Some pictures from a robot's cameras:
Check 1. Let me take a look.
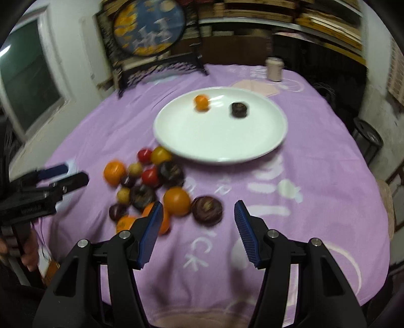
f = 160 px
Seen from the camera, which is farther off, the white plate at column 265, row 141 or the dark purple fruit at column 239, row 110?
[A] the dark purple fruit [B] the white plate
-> A
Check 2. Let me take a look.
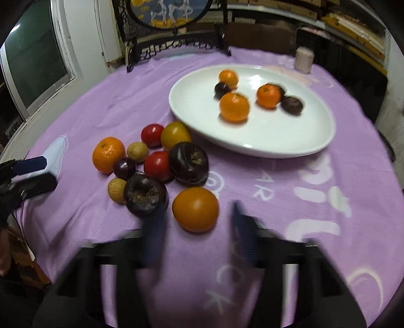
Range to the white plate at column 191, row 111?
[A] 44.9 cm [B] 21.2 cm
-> B
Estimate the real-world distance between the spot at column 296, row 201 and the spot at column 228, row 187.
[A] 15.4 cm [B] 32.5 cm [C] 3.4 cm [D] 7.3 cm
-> D
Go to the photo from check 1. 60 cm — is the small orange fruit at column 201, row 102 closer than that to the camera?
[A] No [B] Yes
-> B
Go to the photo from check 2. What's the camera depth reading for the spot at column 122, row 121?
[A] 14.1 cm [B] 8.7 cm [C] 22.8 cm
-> C
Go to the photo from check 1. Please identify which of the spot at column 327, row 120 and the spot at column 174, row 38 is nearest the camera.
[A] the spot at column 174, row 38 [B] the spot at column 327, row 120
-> B
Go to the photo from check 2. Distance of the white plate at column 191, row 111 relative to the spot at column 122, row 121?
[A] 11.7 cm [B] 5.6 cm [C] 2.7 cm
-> A
